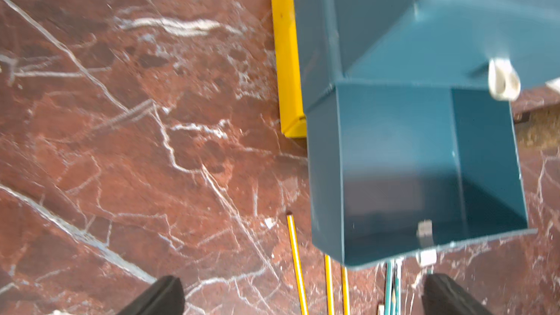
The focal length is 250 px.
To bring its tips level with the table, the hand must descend 7.4 in.
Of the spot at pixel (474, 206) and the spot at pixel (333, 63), the spot at pixel (474, 206) is lower.
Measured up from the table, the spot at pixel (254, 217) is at 0.0 in.
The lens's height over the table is 11.2 in.
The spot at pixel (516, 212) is 5.0 in above the table.
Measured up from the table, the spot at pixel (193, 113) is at 0.0 in.
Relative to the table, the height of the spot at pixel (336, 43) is 6.0 in.
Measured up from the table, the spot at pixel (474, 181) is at 3.7 in.
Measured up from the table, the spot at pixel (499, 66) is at 7.5 in.
